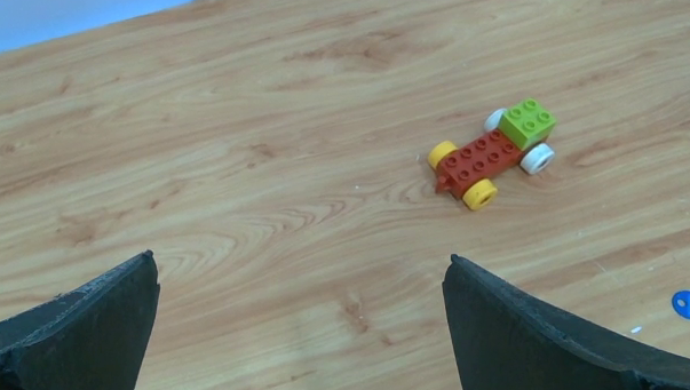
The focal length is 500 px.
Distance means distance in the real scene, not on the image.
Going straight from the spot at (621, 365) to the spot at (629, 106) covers 48 centimetres.
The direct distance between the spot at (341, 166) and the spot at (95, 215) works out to 23 centimetres.
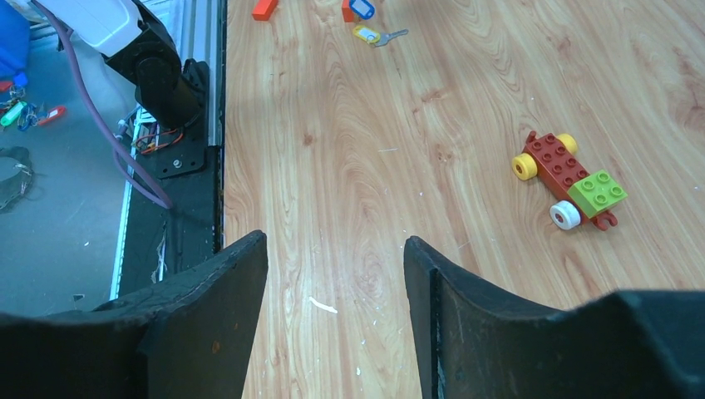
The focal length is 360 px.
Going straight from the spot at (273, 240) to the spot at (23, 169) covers 43 centimetres.
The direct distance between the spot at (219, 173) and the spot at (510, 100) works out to 38 centimetres.
